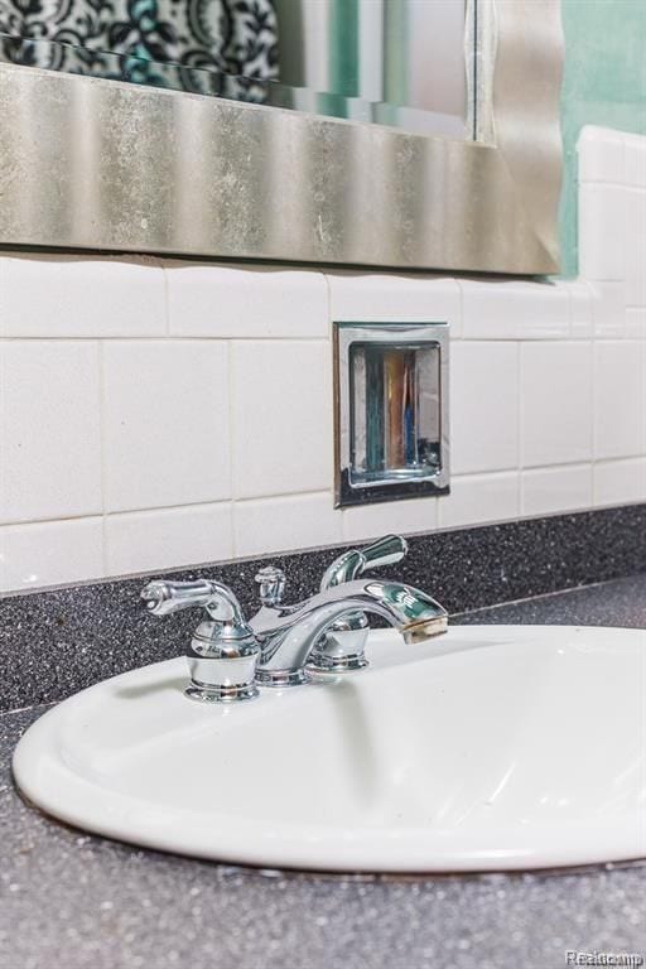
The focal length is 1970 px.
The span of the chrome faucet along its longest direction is 151 mm.
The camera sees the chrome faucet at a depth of 1194 mm.
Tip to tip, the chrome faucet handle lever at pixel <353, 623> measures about 92 mm.
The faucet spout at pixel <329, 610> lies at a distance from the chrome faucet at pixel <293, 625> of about 26 mm.
